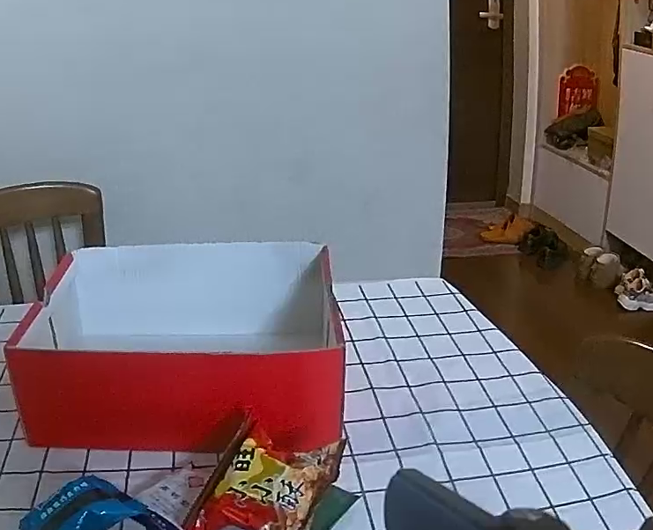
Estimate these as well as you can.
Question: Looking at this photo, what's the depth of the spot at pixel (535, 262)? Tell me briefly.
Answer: I'd say 2.906 meters.

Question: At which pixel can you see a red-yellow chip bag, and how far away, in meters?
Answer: (263, 492), 0.424 meters

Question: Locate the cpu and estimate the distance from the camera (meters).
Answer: I can't see the cpu here.

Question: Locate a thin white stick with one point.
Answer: I can't see the thin white stick here.

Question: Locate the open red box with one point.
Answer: (180, 389)

